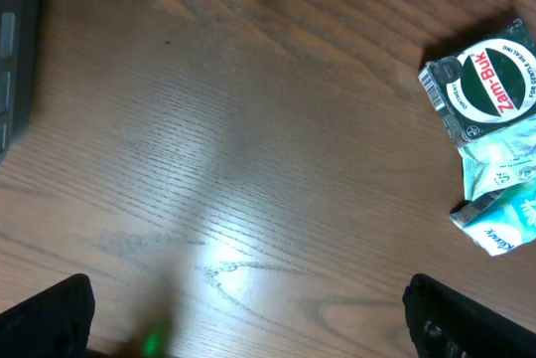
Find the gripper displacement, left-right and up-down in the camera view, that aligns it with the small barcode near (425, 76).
13.0 cm to the right; 3.8 cm up
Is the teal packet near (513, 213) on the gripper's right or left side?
right
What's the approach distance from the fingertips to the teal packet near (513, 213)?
approximately 14.5 cm
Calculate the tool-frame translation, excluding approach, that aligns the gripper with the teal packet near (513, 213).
21.3 cm to the right; 6.3 cm down
